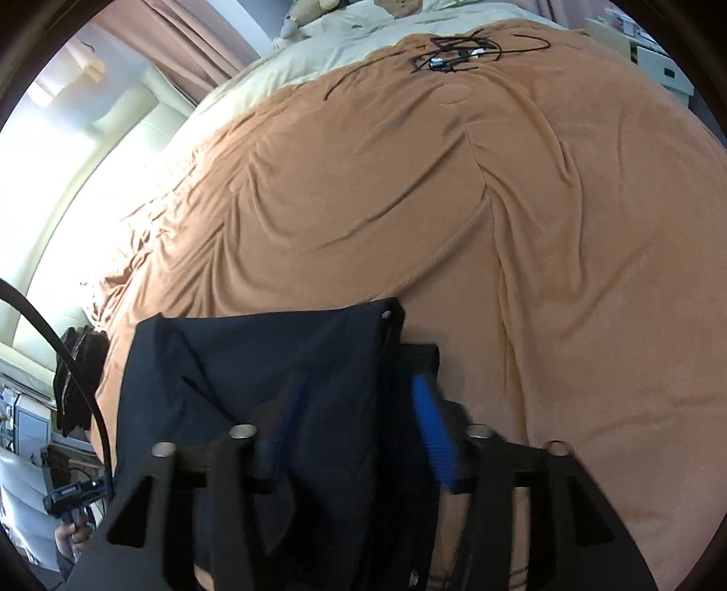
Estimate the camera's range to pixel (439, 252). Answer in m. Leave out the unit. 0.208
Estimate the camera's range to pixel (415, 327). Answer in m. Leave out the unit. 0.194
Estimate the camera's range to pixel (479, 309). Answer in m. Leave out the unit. 0.177
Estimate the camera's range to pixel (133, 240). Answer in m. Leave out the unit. 0.637
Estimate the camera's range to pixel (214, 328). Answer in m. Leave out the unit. 0.234
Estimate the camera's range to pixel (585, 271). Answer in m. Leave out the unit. 0.146
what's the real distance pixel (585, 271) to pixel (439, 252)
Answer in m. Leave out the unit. 0.110
